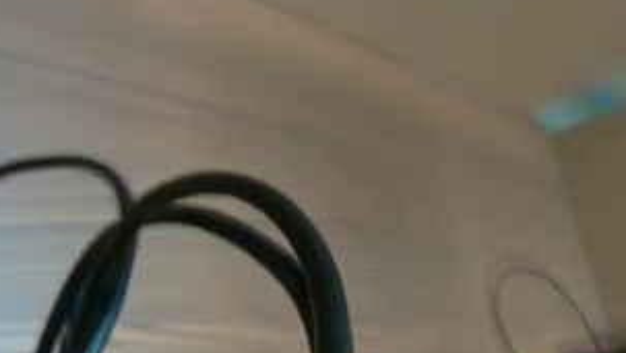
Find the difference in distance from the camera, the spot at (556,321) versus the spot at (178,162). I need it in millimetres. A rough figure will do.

367mm

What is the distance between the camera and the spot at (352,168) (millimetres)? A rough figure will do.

759mm

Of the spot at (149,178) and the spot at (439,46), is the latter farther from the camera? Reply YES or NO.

YES

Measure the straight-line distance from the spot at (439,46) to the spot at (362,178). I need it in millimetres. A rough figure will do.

258mm

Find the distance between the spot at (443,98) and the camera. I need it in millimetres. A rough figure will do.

978mm

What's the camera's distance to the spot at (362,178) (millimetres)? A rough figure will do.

764mm

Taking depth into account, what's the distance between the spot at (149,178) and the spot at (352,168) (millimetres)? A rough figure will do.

267mm

